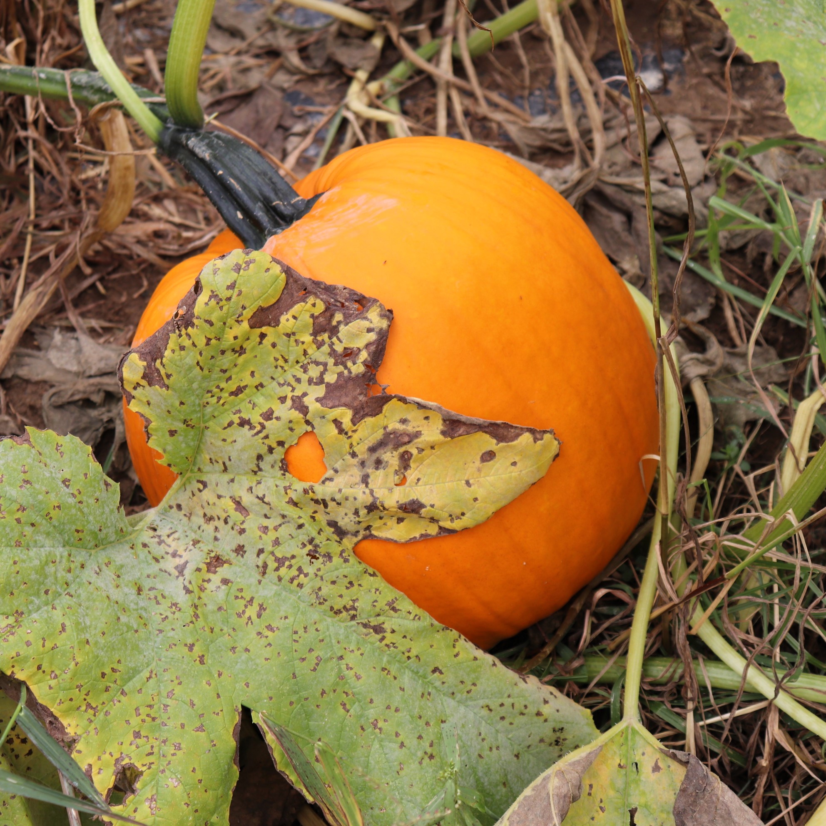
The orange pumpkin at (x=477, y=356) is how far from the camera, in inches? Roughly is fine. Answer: Around 23in.
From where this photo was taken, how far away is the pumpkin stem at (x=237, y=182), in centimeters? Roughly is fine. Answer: Around 65cm.
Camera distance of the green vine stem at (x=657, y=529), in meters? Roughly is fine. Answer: Around 0.66m.
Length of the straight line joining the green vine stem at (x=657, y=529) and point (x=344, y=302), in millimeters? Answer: Around 210mm.
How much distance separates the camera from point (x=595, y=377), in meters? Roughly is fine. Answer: Around 0.62m.
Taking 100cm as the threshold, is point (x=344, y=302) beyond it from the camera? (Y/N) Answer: N.
